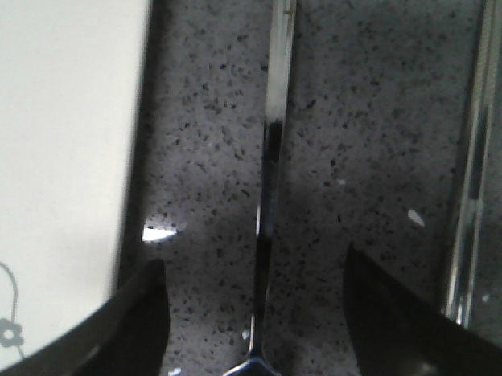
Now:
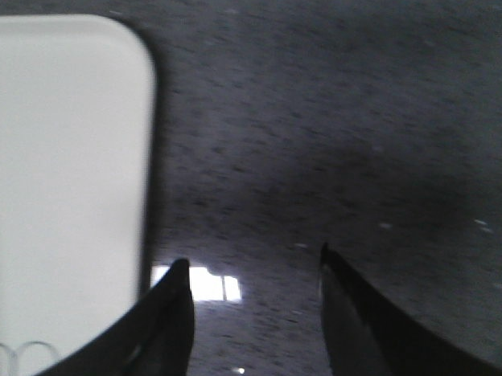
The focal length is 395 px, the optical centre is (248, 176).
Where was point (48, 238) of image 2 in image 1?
[5, 122]
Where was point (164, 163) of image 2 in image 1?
[169, 45]
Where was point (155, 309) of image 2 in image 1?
on the gripper
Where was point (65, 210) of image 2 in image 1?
[31, 89]
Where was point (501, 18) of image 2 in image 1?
out of view
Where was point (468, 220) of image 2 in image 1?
out of view
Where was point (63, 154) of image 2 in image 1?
[36, 13]
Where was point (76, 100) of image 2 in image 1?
out of view
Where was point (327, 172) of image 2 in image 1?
[384, 86]
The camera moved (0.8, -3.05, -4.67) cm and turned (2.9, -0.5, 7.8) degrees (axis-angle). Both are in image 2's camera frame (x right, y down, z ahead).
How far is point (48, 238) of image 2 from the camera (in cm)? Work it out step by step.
Match in image 1: (5, 122)
Lens distortion: small
Corrected for the turn = (5, 122) rotated by (-2.9, 0.5, -7.8) degrees = (7, 175)
Shift in y = 175 − 238 = -63 px
Pixels from centre = 175 − 176 = -1 px
Depth = (focal length × move down − pixels from centre × move ahead) ÷ shift = (395 × (-3.05) − (-1) × (-4.67)) ÷ (-63) = (-1204.75 − 4.67) ÷ (-63) = -1209.42 ÷ (-63) = 19.2 cm
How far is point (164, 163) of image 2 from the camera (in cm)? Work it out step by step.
Match in image 1: (169, 45)
Lens distortion: small
Corrected for the turn = (169, 45) rotated by (-2.9, 0.5, -7.8) degrees = (158, 78)
Shift in y = 78 − 163 = -85 px
Pixels from centre = 78 − 176 = -98 px
Depth = (focal length × move down − pixels from centre × move ahead) ÷ shift = (395 × (-3.05) − (-98) × (-4.67)) ÷ (-85) = (-1204.75 − 457.66) ÷ (-85) = -1662.41 ÷ (-85) = 19.6 cm
